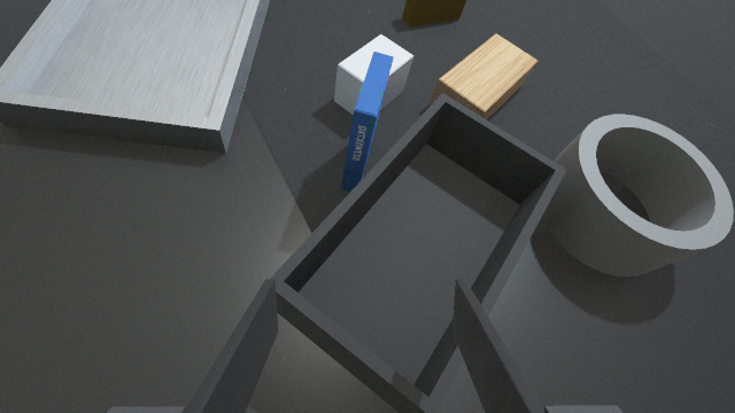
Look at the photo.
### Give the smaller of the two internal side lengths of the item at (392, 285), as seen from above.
77 mm.

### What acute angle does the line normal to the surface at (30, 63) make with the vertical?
90 degrees.

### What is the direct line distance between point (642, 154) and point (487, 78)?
121 mm.

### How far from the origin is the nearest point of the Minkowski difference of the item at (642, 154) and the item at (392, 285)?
10 mm.

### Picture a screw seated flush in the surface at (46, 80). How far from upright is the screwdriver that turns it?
0 degrees.

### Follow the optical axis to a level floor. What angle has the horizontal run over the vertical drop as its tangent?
30 degrees.

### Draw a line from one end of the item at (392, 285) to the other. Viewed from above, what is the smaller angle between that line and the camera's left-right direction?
54 degrees.

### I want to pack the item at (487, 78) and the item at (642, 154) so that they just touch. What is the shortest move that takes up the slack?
58 mm.

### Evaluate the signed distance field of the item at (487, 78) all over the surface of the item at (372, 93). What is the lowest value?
63 mm.

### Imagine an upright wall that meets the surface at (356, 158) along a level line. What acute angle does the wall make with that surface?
0 degrees.

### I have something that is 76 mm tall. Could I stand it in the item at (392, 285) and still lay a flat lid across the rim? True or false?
False.

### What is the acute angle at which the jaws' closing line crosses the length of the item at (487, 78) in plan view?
48 degrees.

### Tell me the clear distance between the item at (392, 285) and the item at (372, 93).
9 mm.

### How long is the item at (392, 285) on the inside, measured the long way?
148 mm.

